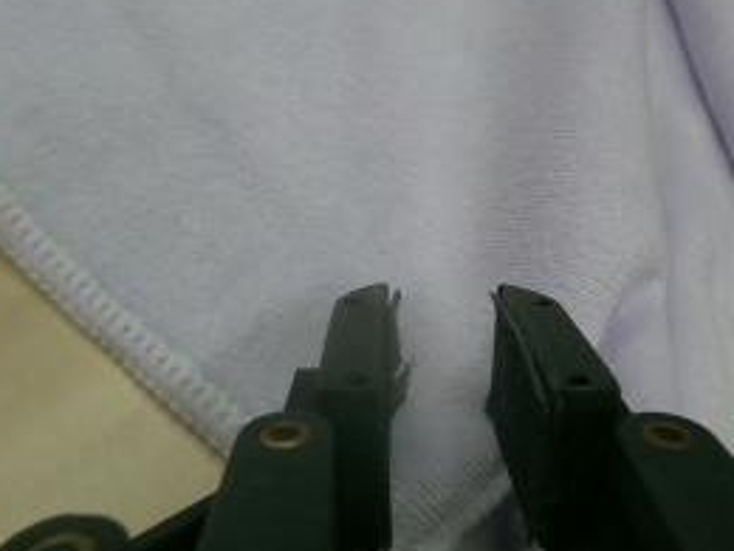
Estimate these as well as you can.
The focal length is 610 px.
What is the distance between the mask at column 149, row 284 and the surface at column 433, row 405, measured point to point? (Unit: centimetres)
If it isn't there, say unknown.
unknown

